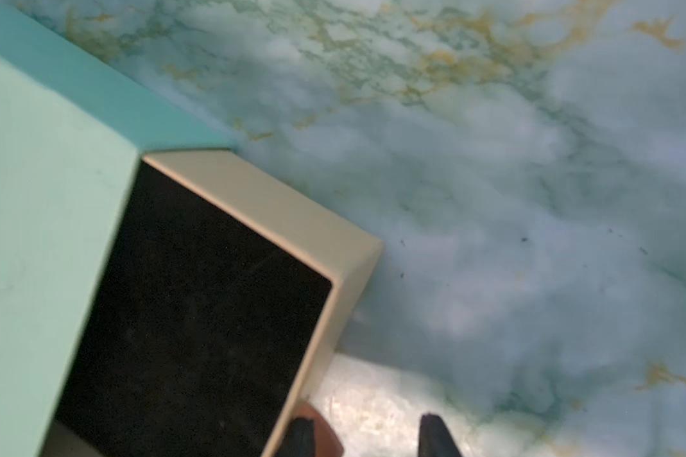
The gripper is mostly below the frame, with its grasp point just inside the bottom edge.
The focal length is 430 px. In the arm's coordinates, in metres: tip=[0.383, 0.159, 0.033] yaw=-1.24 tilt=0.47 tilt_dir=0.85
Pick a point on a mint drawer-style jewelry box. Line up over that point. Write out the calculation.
Mint drawer-style jewelry box: pixel (96, 291)
Going straight down, the gripper lands at: (375, 392)
Error right in the image ≈ -0.056 m
Error up in the image ≈ 0.030 m
Image right, in the arm's axes = (cos(yaw), sin(yaw)) = (cos(-1.24), sin(-1.24)) = (0.325, -0.946)
Image up, in the arm's axes = (-sin(yaw), cos(yaw)) = (0.946, 0.325)
Move = error right · image right + error up · image up = -0.056 · (0.325, -0.946) + 0.030 · (0.946, 0.325) = (0.010, 0.063) m
Goal = tip + move = (0.383, 0.159) + (0.010, 0.063) = (0.393, 0.222) m
Distance to move = √(0.010² + 0.063²) = 0.064 m
Already lined up (within 0.02 m)? 0.064 ≥ 0.02, so no
